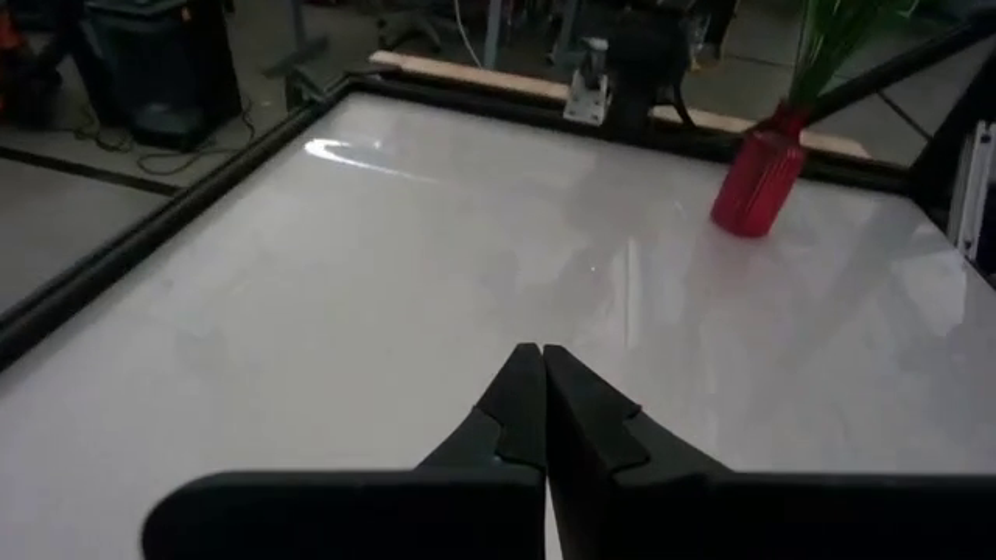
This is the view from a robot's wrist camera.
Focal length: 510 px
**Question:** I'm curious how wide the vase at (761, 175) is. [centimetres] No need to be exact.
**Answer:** The vase at (761, 175): about 6 centimetres.

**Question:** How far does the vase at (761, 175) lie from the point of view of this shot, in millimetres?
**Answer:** Close to 476 millimetres.

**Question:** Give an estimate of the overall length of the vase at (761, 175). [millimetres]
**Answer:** That's around 103 millimetres.

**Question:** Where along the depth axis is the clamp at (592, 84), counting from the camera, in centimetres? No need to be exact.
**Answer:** The depth is 73 centimetres.

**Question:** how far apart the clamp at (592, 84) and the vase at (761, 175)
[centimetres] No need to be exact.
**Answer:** About 34 centimetres apart.

